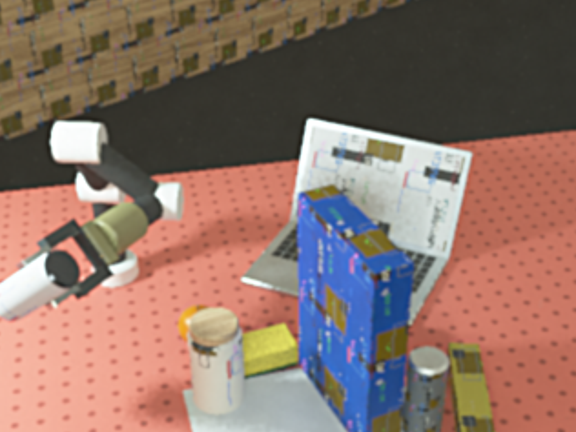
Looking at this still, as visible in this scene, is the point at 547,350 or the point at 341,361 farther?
the point at 547,350

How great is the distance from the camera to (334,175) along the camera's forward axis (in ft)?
5.418

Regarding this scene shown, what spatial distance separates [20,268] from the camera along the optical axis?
1.193 meters

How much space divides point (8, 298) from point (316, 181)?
65.0 centimetres

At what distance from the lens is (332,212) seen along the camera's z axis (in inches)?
45.76

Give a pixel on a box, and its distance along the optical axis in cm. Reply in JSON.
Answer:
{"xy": [352, 316], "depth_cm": 113.6}

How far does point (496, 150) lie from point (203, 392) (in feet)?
3.091

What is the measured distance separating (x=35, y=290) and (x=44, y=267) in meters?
0.040

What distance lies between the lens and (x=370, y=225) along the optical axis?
1136mm

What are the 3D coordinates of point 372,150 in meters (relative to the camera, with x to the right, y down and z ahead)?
(0.149, -0.114, 1.621)

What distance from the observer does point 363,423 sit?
1.188m

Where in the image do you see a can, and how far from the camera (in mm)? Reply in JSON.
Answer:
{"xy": [425, 394], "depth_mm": 1176}

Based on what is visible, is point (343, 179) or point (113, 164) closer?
point (113, 164)

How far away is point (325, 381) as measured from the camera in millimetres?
1281

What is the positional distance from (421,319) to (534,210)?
407 mm

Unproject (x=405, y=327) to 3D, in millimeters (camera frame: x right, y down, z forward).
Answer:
(144, 135, 1118)

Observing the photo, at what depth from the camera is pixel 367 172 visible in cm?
162.7

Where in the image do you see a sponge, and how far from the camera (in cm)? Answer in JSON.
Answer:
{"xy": [268, 350], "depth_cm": 134.0}

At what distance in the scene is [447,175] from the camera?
61.88 inches
